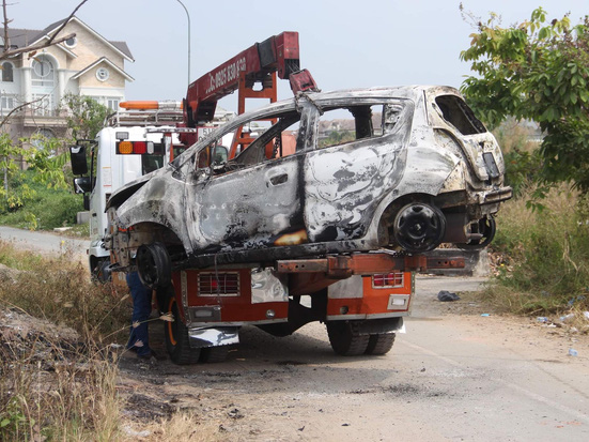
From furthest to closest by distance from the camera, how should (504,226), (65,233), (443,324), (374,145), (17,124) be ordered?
(17,124), (65,233), (504,226), (443,324), (374,145)

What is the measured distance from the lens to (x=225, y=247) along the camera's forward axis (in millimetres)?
8041

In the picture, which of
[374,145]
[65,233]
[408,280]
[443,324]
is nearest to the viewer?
[374,145]

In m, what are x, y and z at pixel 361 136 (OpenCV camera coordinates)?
(0.72, -0.91, 8.73)

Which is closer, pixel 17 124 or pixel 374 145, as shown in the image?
pixel 374 145

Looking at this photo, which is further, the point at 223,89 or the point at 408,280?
the point at 223,89

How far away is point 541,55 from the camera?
12004mm

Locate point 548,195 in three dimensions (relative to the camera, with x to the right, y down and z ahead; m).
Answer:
(4.80, -0.48, 15.31)

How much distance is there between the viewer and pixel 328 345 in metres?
10.3

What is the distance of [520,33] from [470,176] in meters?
5.70

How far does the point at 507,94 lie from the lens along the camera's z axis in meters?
12.7

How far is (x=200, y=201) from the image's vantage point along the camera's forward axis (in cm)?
818

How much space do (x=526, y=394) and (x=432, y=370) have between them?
1295mm

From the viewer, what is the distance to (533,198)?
41.2ft

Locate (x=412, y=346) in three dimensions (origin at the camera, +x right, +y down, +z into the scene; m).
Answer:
(1.44, 1.53, 9.91)

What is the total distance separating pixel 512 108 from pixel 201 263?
258 inches

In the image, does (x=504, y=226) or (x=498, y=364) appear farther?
(x=504, y=226)

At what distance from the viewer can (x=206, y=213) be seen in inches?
320

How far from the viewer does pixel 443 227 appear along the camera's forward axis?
719cm

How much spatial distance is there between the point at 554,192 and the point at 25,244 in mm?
15600

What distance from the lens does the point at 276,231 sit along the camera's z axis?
7778mm

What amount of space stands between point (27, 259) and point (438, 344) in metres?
10.3

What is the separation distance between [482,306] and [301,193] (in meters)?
6.19
